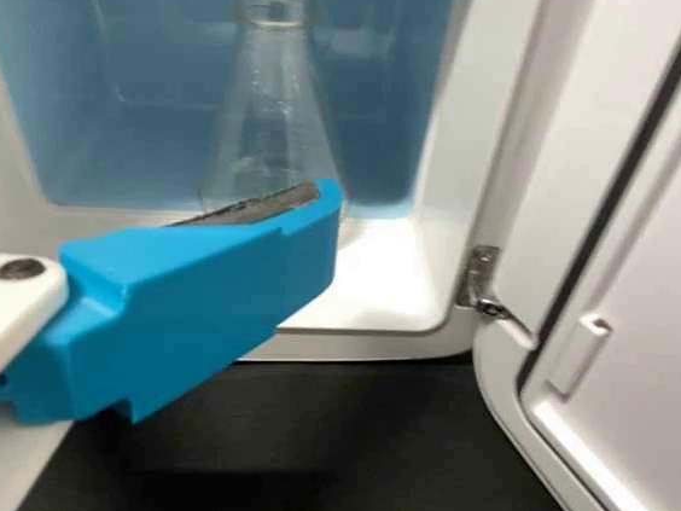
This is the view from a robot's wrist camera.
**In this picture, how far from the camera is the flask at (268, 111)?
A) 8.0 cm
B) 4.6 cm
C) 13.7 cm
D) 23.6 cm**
D

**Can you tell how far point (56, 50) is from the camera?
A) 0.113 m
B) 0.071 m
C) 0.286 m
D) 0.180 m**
C

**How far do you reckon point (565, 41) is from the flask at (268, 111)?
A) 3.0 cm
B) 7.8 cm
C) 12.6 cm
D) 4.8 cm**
C

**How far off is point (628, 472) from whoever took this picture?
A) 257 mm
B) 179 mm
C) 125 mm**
B

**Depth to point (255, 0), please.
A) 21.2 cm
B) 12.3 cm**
A

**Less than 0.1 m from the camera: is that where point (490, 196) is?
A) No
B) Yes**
A

